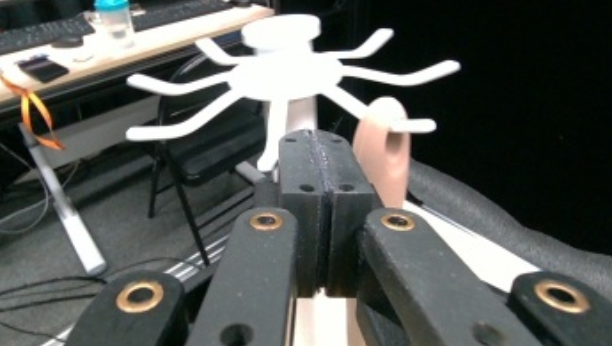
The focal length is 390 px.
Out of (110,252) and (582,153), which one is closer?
(582,153)

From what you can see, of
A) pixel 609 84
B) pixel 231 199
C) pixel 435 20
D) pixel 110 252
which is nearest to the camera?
pixel 609 84

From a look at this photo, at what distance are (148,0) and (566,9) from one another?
1.440 m

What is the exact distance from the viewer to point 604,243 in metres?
1.288

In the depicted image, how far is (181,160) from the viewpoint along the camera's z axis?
119.3 cm

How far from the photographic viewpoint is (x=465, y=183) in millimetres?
1588

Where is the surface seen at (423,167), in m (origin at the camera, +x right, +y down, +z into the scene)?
(0.541, -0.026, 1.824)

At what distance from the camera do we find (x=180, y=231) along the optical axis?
1.536 m

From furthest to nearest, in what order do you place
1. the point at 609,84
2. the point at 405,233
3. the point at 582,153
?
the point at 582,153, the point at 609,84, the point at 405,233

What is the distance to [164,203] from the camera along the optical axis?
1.675 m

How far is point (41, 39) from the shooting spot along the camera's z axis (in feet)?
3.788

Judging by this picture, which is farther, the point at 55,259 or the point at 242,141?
the point at 55,259

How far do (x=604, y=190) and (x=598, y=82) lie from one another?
34.2 centimetres

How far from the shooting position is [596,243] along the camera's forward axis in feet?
4.281

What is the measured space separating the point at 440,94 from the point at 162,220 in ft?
3.986

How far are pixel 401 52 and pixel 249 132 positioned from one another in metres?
0.665

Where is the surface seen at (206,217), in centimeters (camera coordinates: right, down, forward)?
(-42.2, 18.8, 161.6)

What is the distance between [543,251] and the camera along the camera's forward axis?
1.399m

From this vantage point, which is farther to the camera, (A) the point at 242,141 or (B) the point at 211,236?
(B) the point at 211,236

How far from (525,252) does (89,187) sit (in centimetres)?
185.1

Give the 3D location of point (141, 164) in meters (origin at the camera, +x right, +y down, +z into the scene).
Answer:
(-0.844, -0.045, 1.919)

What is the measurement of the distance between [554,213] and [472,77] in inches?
21.42

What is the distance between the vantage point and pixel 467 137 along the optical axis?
1471mm
